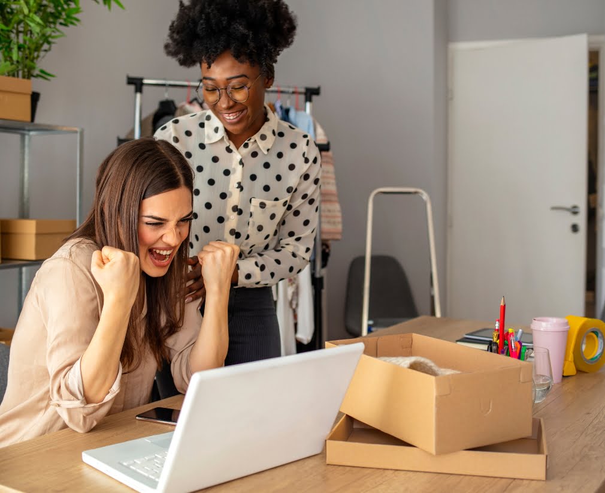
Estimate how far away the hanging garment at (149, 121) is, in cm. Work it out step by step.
Opposite edges: (124, 137), (195, 101)
Actual size ≈ 36.1 cm
Size in pixels = √((195 − 124)² + (137 − 101)²) = 80 px
Focal length ≈ 690 px
Depth = focal length × actual size / size in pixels = 690 × 36.1 / 80 = 311.4 cm
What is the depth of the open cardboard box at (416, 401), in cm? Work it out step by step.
Opposite edges: (326, 346), (532, 397)
Actual size ≈ 30.9 cm
Size in pixels = √((532 − 326)² + (397 − 346)²) = 212 px
Depth = focal length × actual size / size in pixels = 690 × 30.9 / 212 = 100.6 cm
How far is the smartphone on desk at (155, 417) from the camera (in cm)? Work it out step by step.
Opposite edges: (136, 415), (177, 421)
Actual size ≈ 7.4 cm
Size in pixels = √((177 − 136)² + (421 − 415)²) = 41 px
Depth = focal length × actual size / size in pixels = 690 × 7.4 / 41 = 124.5 cm
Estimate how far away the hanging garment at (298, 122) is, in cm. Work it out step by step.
Opposite edges: (287, 108), (315, 141)
Actual size ≈ 20.3 cm
Size in pixels = √((315 − 287)² + (141 − 108)²) = 43 px
Depth = focal length × actual size / size in pixels = 690 × 20.3 / 43 = 325.7 cm
